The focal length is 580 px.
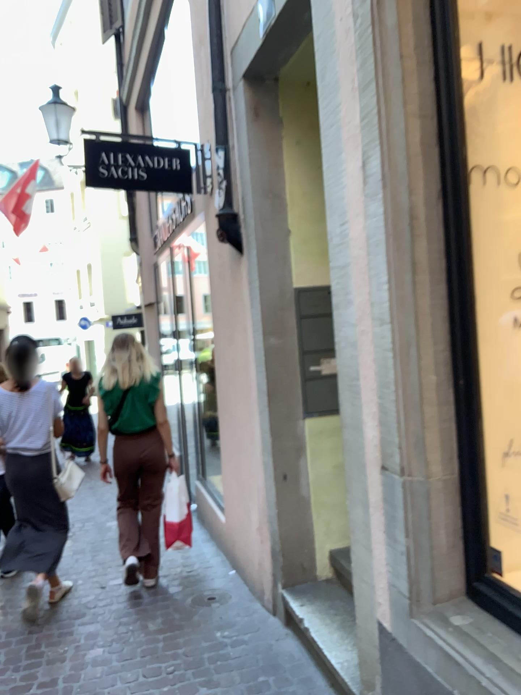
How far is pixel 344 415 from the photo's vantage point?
204cm

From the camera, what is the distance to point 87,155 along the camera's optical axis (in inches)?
134

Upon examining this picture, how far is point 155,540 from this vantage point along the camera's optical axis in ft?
12.4

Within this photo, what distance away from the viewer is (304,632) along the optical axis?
8.57 feet

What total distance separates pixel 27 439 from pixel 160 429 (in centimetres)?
81

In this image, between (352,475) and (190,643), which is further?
(190,643)

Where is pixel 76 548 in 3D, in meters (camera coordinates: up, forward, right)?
(-1.59, 4.55, -1.45)

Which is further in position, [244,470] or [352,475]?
[244,470]

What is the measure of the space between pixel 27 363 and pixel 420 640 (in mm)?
2712

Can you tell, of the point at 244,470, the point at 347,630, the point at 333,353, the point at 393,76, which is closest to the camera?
the point at 393,76

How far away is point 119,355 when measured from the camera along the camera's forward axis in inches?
147

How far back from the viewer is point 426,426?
1604mm

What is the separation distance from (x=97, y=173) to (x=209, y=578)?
261 centimetres

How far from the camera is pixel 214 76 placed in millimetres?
3182

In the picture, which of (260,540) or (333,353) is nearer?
(333,353)

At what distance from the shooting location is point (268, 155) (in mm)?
2920

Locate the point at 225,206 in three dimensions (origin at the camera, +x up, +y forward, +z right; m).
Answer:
(0.78, 3.28, -0.21)

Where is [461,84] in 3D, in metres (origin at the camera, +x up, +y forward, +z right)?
(0.73, 1.63, 0.56)

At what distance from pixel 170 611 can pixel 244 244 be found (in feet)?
6.85

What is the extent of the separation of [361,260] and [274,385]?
130 centimetres

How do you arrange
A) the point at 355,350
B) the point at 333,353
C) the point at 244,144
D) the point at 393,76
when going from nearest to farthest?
the point at 393,76 → the point at 355,350 → the point at 333,353 → the point at 244,144

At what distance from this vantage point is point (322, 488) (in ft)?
9.89

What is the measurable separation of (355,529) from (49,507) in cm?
224
